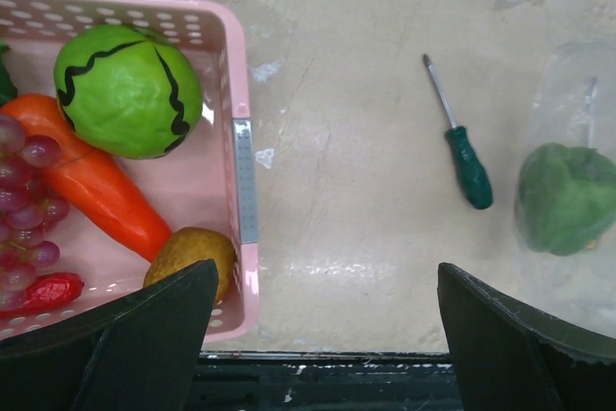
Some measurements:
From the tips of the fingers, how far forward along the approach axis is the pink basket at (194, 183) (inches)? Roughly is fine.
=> Approx. 5 in.
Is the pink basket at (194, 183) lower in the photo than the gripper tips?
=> No.
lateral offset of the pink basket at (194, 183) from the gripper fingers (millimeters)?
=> Left: 115 mm.
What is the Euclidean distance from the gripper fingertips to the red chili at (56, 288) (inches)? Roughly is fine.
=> Approx. 9 in.
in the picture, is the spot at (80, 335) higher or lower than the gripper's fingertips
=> Lower.
